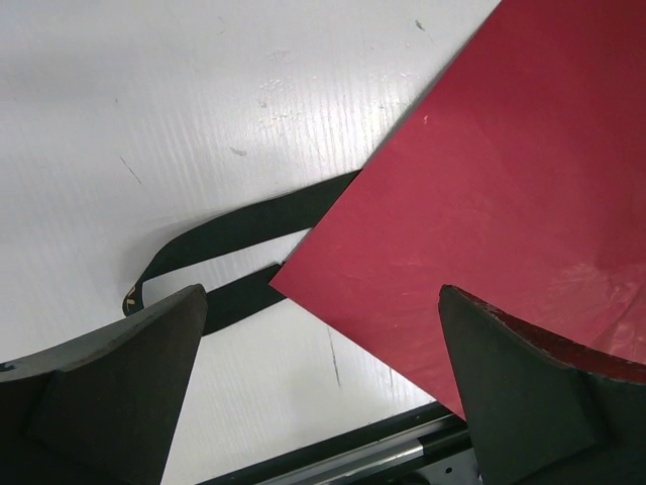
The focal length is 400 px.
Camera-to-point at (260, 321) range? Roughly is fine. About 0.25 meters.
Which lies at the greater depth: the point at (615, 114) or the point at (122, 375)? The point at (615, 114).
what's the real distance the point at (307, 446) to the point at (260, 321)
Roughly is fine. About 0.11 meters.
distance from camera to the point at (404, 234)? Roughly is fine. About 0.26 meters.
